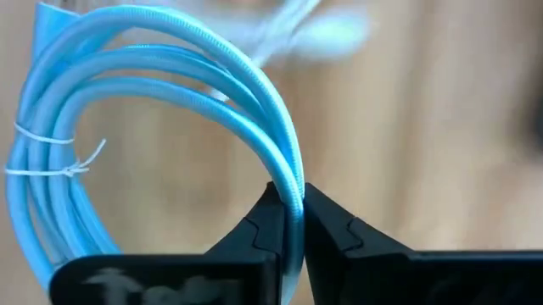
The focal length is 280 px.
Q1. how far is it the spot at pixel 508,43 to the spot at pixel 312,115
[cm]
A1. approx. 13.8 cm

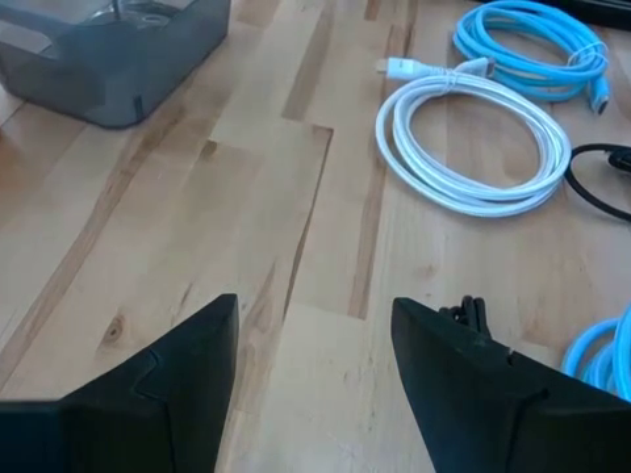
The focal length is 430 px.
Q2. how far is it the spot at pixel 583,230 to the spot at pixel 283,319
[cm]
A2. approx. 22.5 cm

